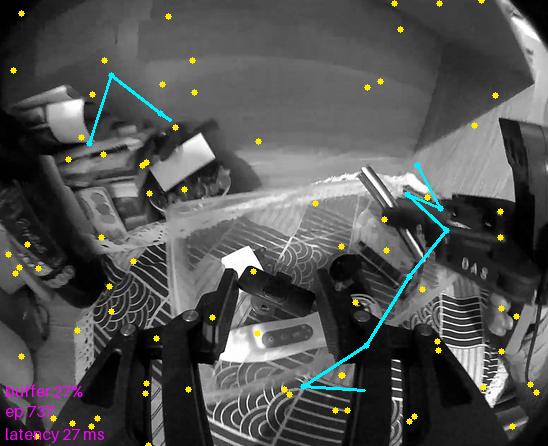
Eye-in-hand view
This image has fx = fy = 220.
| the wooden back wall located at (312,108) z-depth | 290 millimetres. |
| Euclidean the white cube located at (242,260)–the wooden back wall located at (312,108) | 243 millimetres. |
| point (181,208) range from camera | 181 millimetres. |
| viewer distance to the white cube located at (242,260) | 188 millimetres. |
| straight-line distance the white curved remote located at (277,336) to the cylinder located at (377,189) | 150 millimetres. |
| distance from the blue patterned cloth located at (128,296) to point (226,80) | 274 millimetres. |
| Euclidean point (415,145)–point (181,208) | 477 millimetres. |
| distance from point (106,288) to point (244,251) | 163 millimetres. |
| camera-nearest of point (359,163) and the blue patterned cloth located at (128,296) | The blue patterned cloth located at (128,296). |
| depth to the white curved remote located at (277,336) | 157 millimetres. |
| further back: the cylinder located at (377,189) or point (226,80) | Point (226,80). |
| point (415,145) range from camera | 389 millimetres. |
